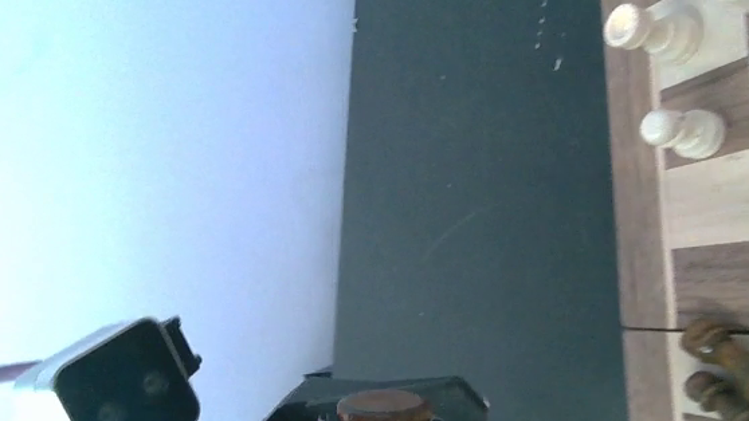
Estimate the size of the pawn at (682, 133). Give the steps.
True span ~ 2.8 cm
Edges: (640, 132), (723, 135)
Span in the image = sqrt((723 - 640)**2 + (135 - 132)**2) = 83 px
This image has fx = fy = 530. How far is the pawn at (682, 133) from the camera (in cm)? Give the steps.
Distance from the camera = focal length * true span / span in the image = 530 * 2.8 / 83 = 17.9 cm
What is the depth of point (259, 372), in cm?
61.3
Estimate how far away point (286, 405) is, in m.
0.199
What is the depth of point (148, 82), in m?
0.502
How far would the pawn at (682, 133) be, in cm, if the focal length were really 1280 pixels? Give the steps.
Distance from the camera = focal length * true span / span in the image = 1280 * 2.8 / 83 = 43.2 cm
